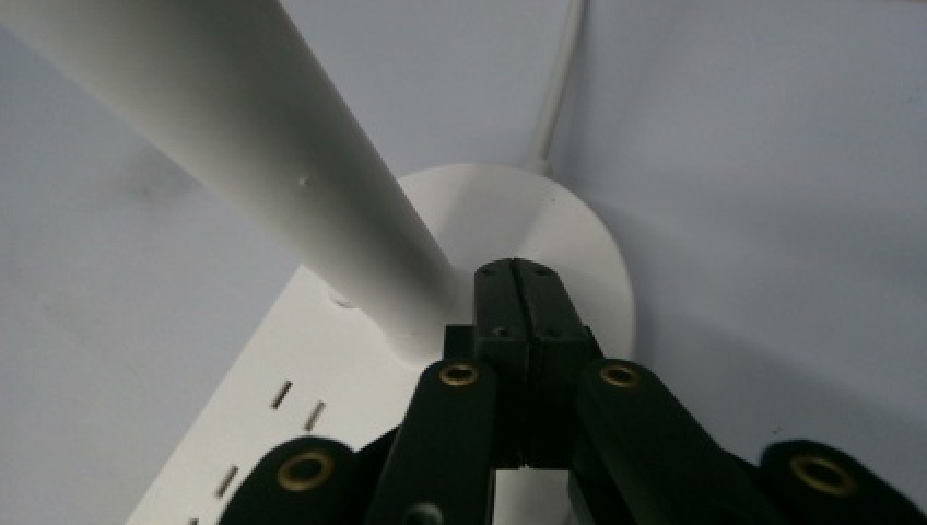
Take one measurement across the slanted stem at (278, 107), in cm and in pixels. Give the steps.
Physical size ≈ 2.1 cm
Edges: (211, 188), (316, 62)
Apparent size = √((316 - 211)² + (188 - 62)²) = 164 px
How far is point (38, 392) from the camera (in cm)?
19.1
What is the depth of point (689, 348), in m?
0.130
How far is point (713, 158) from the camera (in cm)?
15.3
